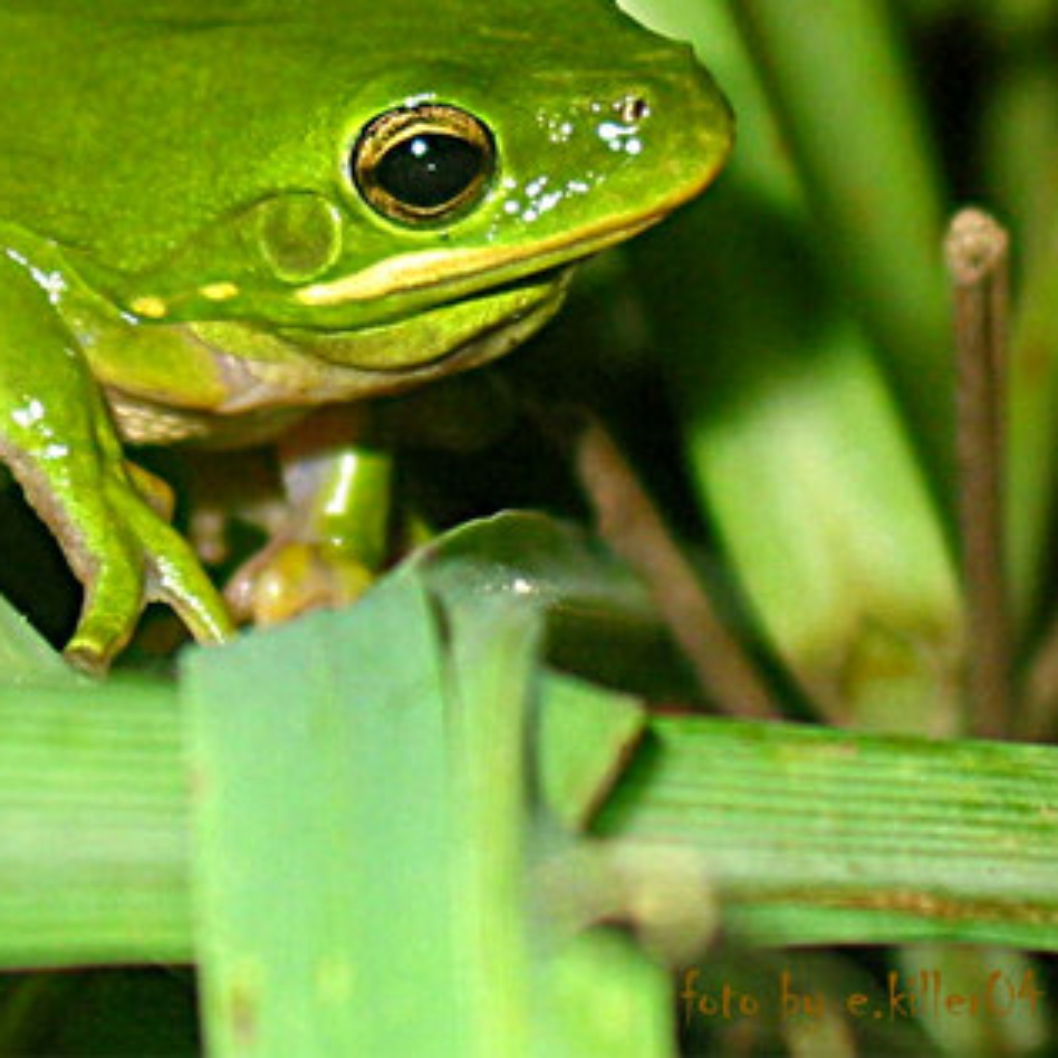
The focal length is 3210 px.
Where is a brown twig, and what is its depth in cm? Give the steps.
Pixel: (979, 450)
Edge pixels: (972, 209), (992, 731)
Size in the image = √((992 − 972)² + (731 − 209)²) = 522 px
Physical size ≈ 2.2 cm
Depth = focal length × physical size / size in the image = 3210 × 2.2 / 522 = 13.5 cm
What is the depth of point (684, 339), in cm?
14.5
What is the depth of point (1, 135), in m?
0.144
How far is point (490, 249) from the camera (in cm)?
13.9
